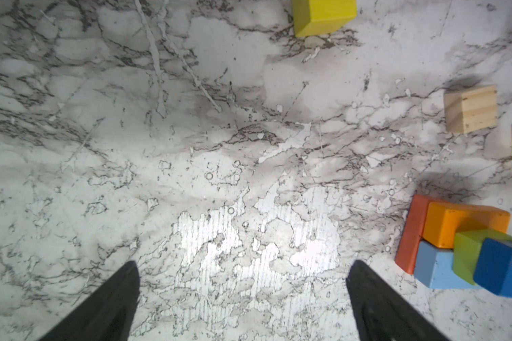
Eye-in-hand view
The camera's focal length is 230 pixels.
Query: Counting the green cube seen at 469,240 and the yellow-green cube seen at 324,1, how many lie further left in the image than the yellow-green cube seen at 324,1: one or none?
A: one B: none
Result: B
Query: If the green cube seen at 469,240 is handed over to where the yellow-green cube seen at 324,1 sits, which way does it travel in the image, right or left?
A: right B: left
Result: B
